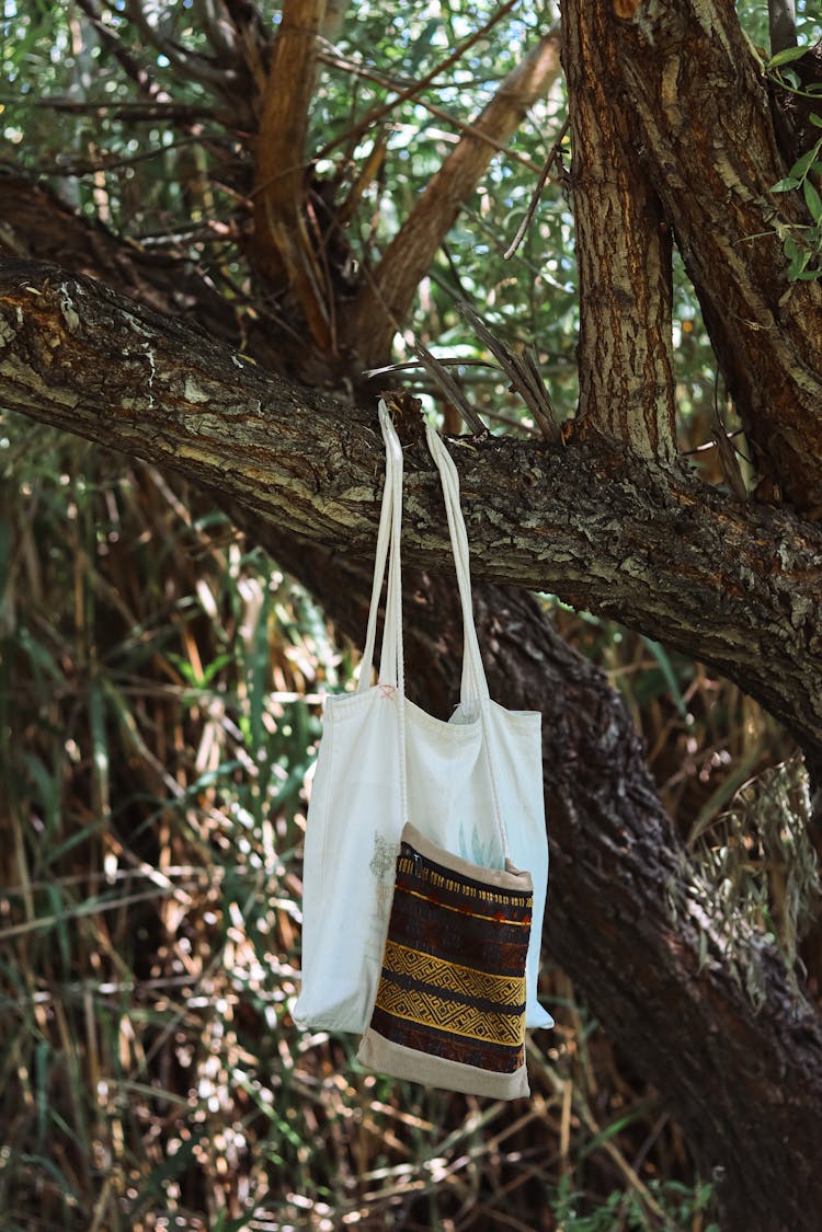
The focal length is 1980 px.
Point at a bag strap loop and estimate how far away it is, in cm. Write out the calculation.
Location: (395, 599)
Edge pixels: (384, 403), (505, 858)
Size in pixels = √((505 - 384)² + (858 - 403)²) = 471 px
Physical size ≈ 56.2 cm
Depth = focal length × physical size / size in pixels = 1980 × 56.2 / 471 = 236.3 cm
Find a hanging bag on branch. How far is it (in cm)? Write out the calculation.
Location: (412, 786)
Edge pixels: (363, 1027), (436, 436)
Size in pixels = √((436 - 363)² + (1027 - 436)²) = 595 px
Physical size ≈ 70.7 cm
Depth = focal length × physical size / size in pixels = 1980 × 70.7 / 595 = 235.3 cm
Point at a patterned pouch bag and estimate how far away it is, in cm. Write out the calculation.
Location: (454, 975)
Edge pixels: (452, 854), (452, 1087)
Size in pixels = 1087 - 854 = 233 px
Physical size ≈ 27.0 cm
Depth = focal length × physical size / size in pixels = 1980 × 27.0 / 233 = 229.4 cm
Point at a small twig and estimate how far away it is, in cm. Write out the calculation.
Location: (536, 193)
Edge pixels: (507, 260), (570, 116)
Size in pixels = √((570 - 507)² + (260 - 116)²) = 157 px
Physical size ≈ 20.1 cm
Depth = focal length × physical size / size in pixels = 1980 × 20.1 / 157 = 253.5 cm
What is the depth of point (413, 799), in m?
2.37
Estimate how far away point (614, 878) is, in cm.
314.8
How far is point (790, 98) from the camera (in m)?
2.49
